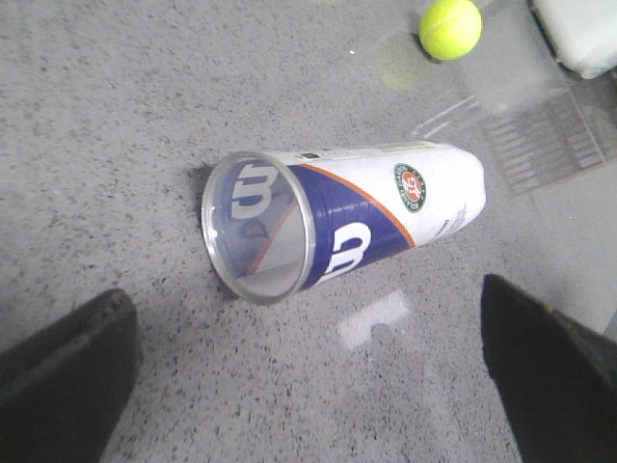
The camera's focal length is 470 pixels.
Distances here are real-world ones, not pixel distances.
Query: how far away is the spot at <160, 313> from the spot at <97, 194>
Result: about 6.3 centimetres
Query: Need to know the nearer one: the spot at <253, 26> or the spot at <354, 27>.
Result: the spot at <253, 26>
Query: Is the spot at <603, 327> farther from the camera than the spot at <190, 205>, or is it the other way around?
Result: the spot at <603, 327>
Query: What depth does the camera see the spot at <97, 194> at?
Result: about 22.3 centimetres
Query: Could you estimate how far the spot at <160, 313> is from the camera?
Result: about 22.1 centimetres
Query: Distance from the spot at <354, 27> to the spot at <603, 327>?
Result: about 48.3 centimetres
